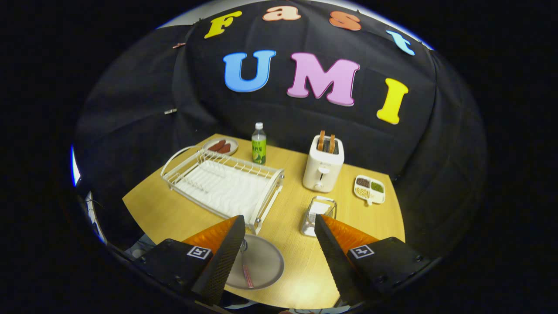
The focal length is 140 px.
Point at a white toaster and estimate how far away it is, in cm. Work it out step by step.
Pixel: (324, 162)
Opposite edges: (307, 159), (341, 167)
Size in the image = √((341 - 307)² + (167 - 159)²) = 35 px
Actual size ≈ 11.9 cm
Depth = focal length × actual size / size in the image = 140 × 11.9 / 35 = 47.6 cm
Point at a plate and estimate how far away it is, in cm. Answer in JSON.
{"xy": [264, 261], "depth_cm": 27.3}
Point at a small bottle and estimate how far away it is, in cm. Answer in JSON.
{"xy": [258, 136], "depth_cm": 54.8}
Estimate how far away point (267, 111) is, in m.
0.750
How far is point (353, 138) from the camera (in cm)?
72.3
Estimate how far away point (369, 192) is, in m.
0.502
